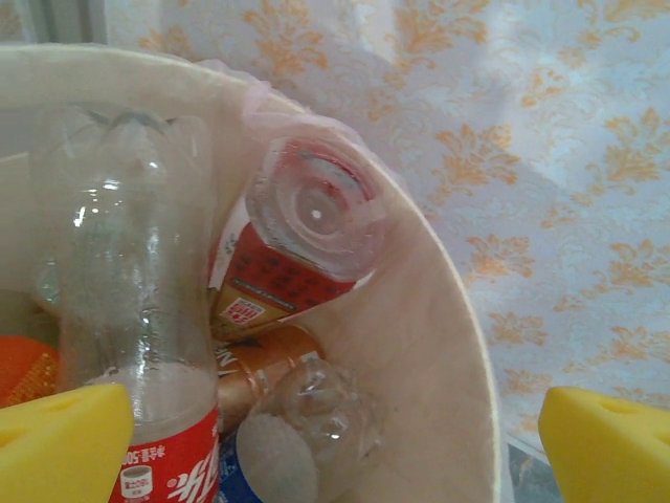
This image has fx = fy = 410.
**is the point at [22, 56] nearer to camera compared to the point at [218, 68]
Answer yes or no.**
Yes

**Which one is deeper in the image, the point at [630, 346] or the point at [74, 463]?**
The point at [630, 346]

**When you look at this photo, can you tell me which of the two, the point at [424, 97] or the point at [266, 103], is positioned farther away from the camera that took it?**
The point at [424, 97]

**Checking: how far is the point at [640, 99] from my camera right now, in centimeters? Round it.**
21cm

